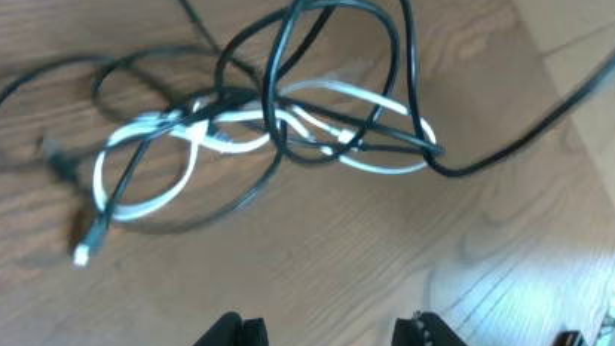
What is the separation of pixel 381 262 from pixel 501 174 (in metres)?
0.28

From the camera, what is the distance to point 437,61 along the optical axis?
2.058 feet

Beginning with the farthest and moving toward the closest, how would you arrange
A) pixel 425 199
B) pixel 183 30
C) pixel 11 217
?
pixel 425 199, pixel 183 30, pixel 11 217

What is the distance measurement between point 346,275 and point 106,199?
211 mm

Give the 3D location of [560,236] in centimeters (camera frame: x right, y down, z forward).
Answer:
(37.8, 9.5, 70.0)

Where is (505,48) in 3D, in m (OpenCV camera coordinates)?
(0.324, -0.204, 0.769)

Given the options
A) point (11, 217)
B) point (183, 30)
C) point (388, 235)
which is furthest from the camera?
point (388, 235)

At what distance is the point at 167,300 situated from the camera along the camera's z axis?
0.33 m

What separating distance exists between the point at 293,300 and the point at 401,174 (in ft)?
0.65

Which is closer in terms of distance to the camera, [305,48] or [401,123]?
[305,48]

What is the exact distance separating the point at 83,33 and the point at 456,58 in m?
0.48

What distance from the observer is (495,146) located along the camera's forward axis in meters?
0.66

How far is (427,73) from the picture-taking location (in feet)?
1.98

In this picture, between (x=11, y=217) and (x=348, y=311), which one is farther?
(x=348, y=311)

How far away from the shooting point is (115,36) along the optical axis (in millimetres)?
361

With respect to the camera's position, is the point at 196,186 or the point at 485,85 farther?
the point at 485,85

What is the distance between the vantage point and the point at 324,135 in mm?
462

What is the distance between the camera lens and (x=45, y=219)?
0.982ft

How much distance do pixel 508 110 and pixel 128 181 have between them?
0.58 m

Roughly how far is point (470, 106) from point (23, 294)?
55.2 cm

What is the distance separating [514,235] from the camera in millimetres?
622

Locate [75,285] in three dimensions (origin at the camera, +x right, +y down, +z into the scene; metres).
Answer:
(-0.140, 0.068, 0.298)

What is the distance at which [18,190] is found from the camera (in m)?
0.29
